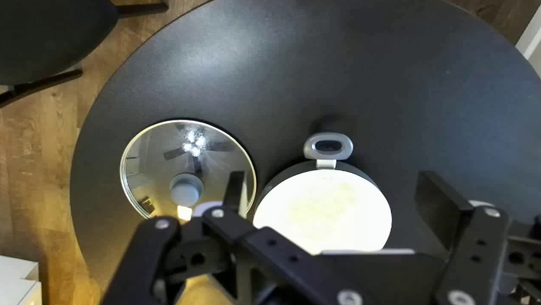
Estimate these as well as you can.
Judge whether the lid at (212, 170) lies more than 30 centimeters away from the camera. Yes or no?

yes

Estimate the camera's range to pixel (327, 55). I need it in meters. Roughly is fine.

0.52 meters

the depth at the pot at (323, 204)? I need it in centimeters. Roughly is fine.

63 centimeters

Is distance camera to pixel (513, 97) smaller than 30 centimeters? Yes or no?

no

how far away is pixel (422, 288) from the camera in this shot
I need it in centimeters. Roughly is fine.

8 centimeters

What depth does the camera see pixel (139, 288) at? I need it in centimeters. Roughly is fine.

8 centimeters

